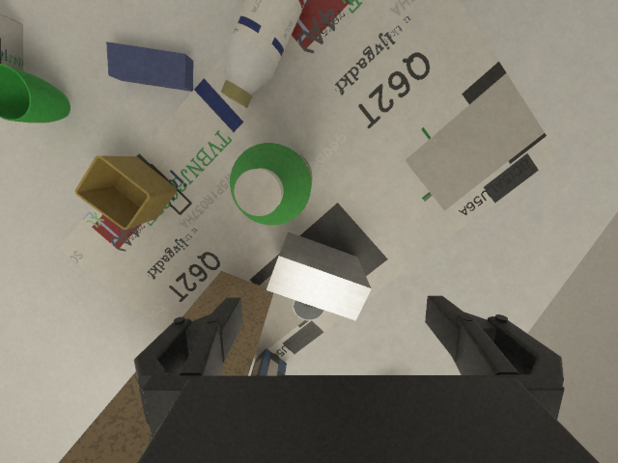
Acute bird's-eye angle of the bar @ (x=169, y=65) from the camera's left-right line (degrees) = 8
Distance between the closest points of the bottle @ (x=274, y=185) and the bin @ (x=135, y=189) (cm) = 11
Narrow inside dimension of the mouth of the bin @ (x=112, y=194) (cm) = 5
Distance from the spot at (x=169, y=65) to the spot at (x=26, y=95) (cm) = 17
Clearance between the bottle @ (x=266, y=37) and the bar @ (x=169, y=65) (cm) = 4
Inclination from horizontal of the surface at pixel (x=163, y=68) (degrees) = 0
